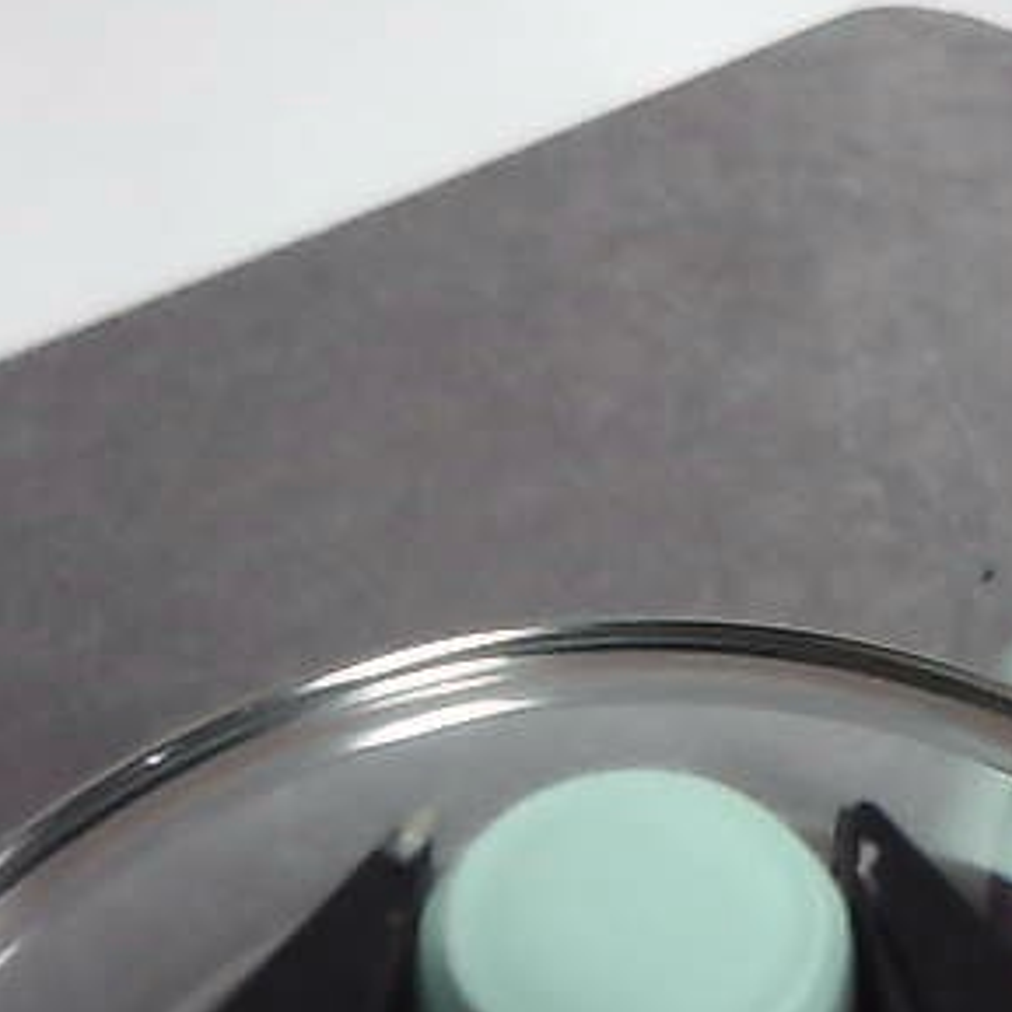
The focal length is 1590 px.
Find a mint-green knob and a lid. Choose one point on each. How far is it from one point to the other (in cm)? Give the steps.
Mint-green knob: pixel (635, 943), depth ~ 10.1 cm
Lid: pixel (29, 996), depth ~ 15.0 cm
Offset in the image plane ~ 6.0 cm
Depth offset = 15.0 - 10.1 = 4.9 cm
Straight-line distance = sqrt(offset in the image plane**2 + depth offset**2) = sqrt(6.0**2 + 4.9**2) = 7.7 cm
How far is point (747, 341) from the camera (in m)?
0.57
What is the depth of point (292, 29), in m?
0.56
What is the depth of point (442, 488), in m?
0.49
